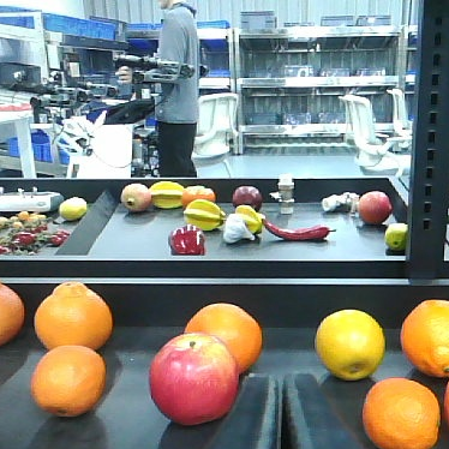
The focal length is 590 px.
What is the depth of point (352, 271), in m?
0.958
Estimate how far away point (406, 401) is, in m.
0.563
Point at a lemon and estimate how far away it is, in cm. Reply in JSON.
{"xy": [348, 336], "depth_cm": 69.5}
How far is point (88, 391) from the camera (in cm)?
63.7
